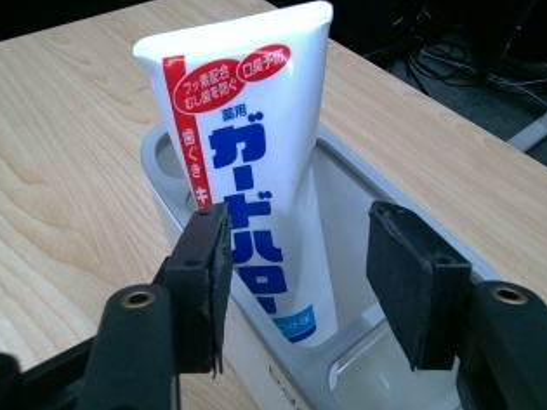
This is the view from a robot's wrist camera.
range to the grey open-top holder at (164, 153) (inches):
6.0
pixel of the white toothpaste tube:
(250, 171)
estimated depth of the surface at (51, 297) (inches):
8.9
